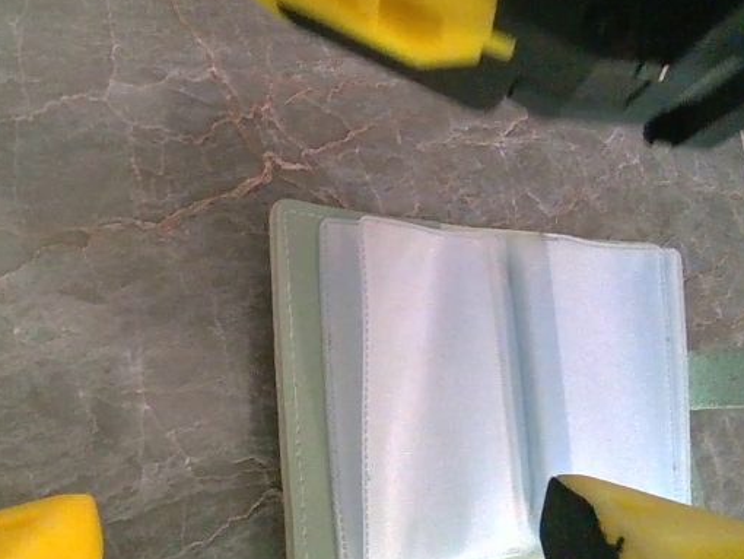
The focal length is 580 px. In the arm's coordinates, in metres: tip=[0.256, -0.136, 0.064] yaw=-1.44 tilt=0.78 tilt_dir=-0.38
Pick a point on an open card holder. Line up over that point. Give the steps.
Open card holder: pixel (480, 410)
Going straight down, the gripper lands at: (224, 477)
Gap right in the image ≈ 0.075 m
Gap up in the image ≈ 0.015 m
Image right, in the arm's axes = (cos(yaw), sin(yaw)) = (cos(-1.44), sin(-1.44)) = (0.130, -0.991)
Image up, in the arm's axes = (-sin(yaw), cos(yaw)) = (0.991, 0.130)
Move = gap right * image right + gap up * image up = 0.075 * (0.130, -0.991) + 0.015 * (0.991, 0.130) = (0.025, -0.072) m
Goal = tip + move = (0.256, -0.136) + (0.025, -0.072) = (0.281, -0.208) m
Length of the move = sqrt(0.025^2 + (-0.072)^2) = 0.076 m
Lined up before the move (within 0.02 m)? 0.076 >= 0.02, so no
